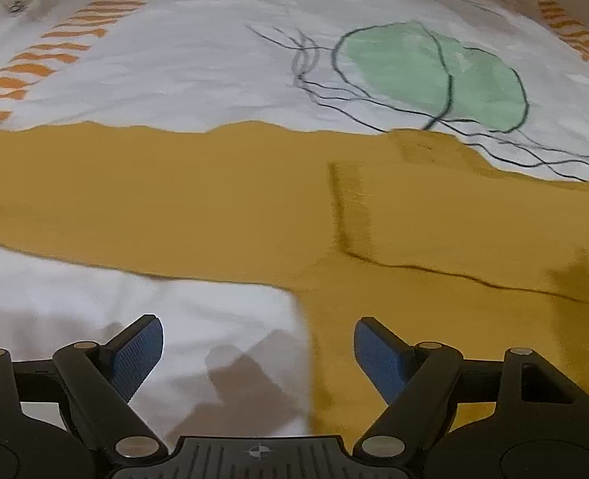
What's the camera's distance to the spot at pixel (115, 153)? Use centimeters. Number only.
26.0

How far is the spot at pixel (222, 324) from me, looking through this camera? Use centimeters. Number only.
19.1

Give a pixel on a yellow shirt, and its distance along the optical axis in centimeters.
(487, 282), 22.5 cm

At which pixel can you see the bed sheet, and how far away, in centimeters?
(207, 40), 41.5 cm

